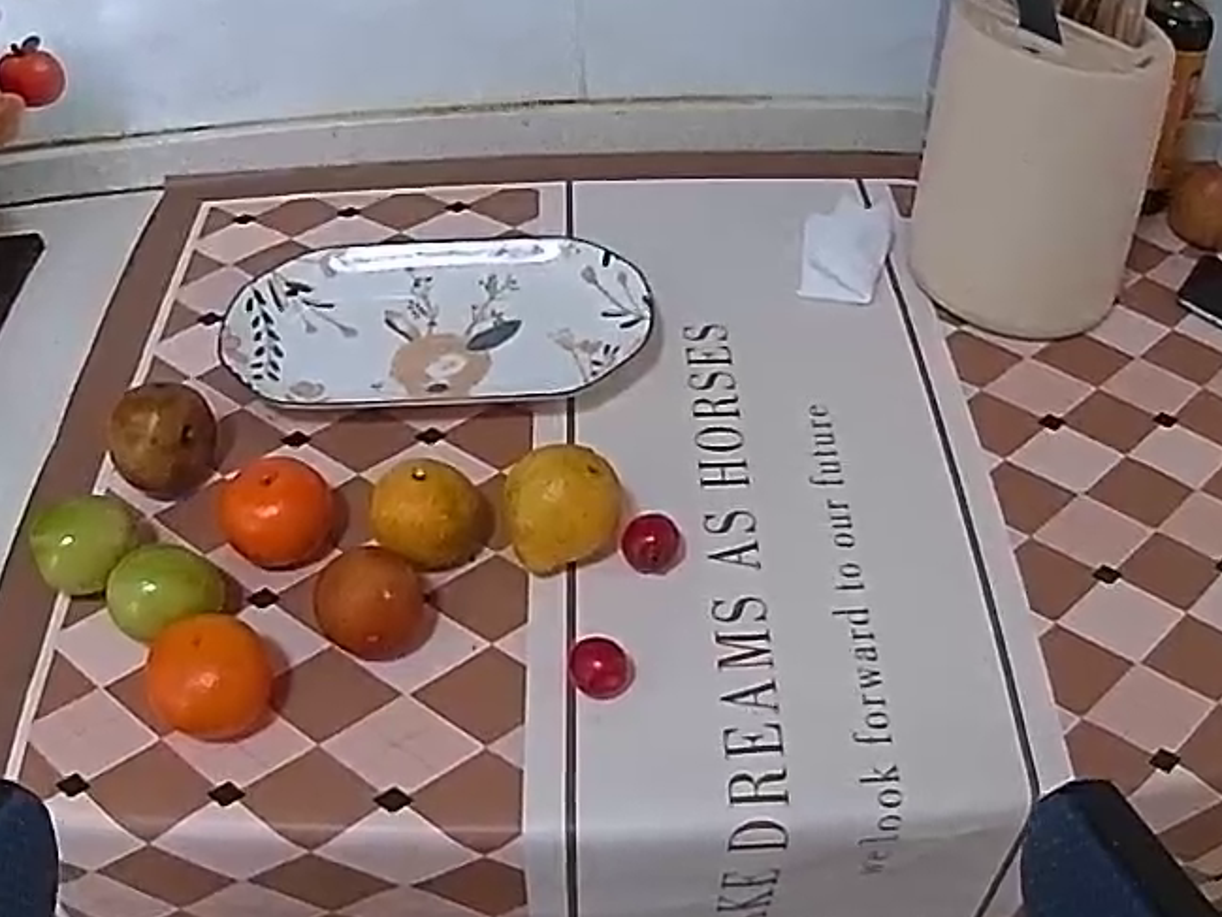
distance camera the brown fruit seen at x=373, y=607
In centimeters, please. Estimated at 56.5 cm.
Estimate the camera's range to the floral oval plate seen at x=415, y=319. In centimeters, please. It's roughly 75.4 cm from the lens.
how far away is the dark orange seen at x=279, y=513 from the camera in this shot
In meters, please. Around 0.607 m.
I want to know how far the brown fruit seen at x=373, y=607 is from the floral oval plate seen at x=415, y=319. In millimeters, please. My estimate is 250 mm.
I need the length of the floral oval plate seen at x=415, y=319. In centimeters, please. I'd guess 27.8 cm.
